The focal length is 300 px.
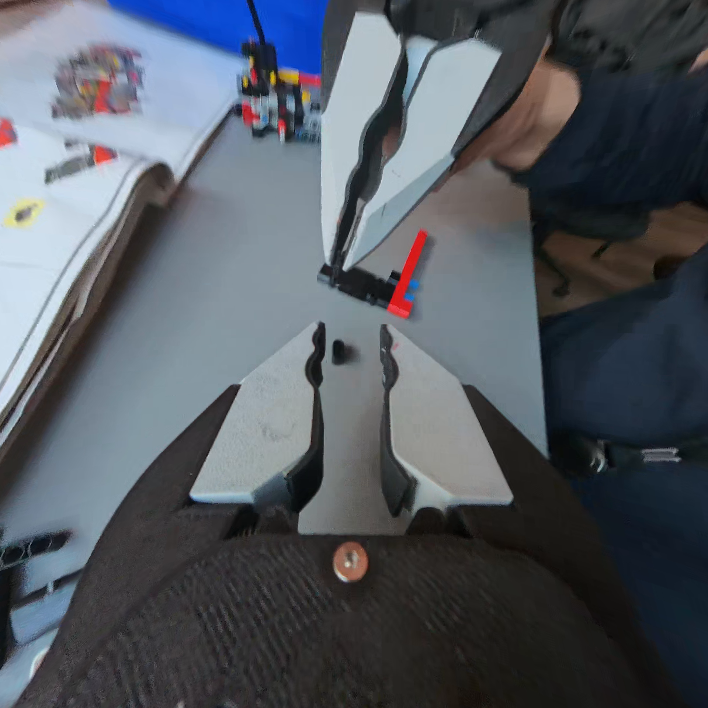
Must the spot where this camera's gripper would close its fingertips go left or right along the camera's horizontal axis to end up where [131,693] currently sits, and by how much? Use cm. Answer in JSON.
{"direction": "left", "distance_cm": 2.8}

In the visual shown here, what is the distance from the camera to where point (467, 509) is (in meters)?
0.062

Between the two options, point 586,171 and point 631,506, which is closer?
point 631,506

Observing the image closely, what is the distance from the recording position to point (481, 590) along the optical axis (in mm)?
46

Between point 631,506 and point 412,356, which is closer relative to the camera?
point 412,356

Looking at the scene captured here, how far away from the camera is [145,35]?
13.00 inches

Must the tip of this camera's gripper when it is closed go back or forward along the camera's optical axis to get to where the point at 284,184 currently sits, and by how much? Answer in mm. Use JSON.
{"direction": "forward", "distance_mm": 113}

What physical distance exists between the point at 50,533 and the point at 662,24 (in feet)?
4.553

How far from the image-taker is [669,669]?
0.160 m

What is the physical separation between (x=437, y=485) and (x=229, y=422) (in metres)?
0.055

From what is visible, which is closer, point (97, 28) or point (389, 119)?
point (389, 119)

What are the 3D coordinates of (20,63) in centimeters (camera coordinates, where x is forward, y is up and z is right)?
(25.5, 24.9, -28.6)

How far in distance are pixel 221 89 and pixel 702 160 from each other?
17.91 inches

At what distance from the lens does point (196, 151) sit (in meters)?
0.251

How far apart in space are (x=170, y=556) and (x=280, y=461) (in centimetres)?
2.5

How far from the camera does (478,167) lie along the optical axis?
365 millimetres

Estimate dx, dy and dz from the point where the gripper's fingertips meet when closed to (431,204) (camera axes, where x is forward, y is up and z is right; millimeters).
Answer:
(151, 138, 79)

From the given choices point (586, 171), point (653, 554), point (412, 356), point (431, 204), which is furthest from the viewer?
point (431, 204)

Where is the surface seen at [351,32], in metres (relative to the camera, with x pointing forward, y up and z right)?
(0.126, 0.136, -0.001)

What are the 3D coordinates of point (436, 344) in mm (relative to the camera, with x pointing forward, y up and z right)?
(217, 7, 60)

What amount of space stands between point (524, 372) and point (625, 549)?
119 mm

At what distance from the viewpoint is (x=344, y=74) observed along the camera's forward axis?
0.127m

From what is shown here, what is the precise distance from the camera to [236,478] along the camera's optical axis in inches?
2.63

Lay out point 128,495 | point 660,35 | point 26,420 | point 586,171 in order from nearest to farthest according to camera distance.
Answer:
point 128,495 < point 26,420 < point 586,171 < point 660,35

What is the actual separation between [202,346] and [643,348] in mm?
295

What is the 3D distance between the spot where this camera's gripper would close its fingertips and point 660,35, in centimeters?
124.0

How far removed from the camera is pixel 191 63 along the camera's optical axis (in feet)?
1.061
